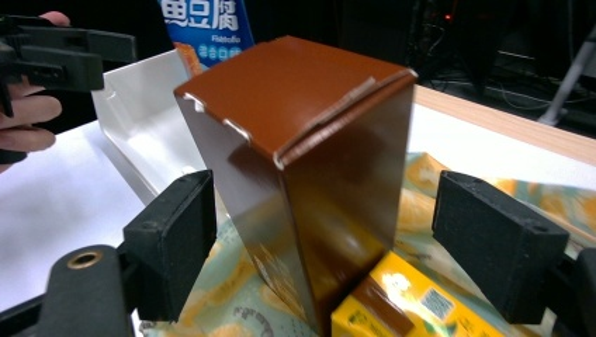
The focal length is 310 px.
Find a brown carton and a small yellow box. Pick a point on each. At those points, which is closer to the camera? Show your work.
Brown carton: pixel (297, 108), depth ≈ 7.5 cm
Small yellow box: pixel (398, 305), depth ≈ 11.4 cm
Depths: 7.5 < 11.4
Closer: brown carton
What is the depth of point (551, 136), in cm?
37.7
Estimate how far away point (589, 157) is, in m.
0.340
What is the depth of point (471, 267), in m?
0.081
